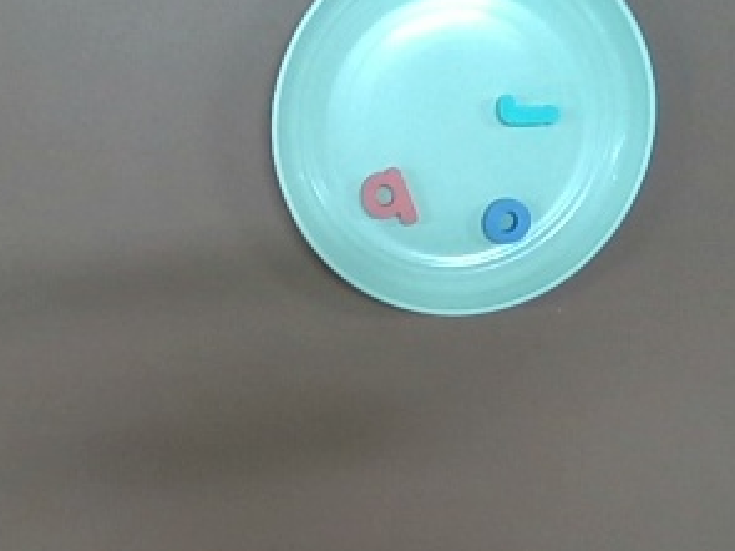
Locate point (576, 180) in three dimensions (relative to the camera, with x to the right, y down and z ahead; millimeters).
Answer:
(111, -50, 542)

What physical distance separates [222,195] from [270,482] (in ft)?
0.566

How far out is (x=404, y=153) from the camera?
53.2cm

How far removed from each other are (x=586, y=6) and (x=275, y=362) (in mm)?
250

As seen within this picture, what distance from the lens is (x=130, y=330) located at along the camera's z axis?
537 millimetres

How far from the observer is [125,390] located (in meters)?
0.544

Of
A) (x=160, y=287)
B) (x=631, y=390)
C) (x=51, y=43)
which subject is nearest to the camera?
(x=51, y=43)

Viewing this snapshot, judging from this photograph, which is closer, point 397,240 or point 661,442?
point 397,240

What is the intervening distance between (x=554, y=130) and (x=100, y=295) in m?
0.263

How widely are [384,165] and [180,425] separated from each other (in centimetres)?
18.8

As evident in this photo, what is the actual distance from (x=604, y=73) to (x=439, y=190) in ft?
0.336

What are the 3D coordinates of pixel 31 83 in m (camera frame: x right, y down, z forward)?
(-0.177, -0.101, 0.502)

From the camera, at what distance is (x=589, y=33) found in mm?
522

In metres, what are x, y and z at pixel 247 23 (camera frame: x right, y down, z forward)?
(-0.063, -0.130, 0.510)

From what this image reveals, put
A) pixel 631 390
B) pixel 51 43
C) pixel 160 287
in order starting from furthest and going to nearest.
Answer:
1. pixel 631 390
2. pixel 160 287
3. pixel 51 43

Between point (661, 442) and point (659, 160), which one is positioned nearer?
point (659, 160)

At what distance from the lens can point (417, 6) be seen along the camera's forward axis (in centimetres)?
51.5

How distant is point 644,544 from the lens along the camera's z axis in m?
0.606

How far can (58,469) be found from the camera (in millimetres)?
549

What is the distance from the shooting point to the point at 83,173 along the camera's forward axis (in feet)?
1.690

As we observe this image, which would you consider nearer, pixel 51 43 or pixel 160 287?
pixel 51 43

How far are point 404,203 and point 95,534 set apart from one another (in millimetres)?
269

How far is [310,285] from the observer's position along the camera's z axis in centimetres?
54.5
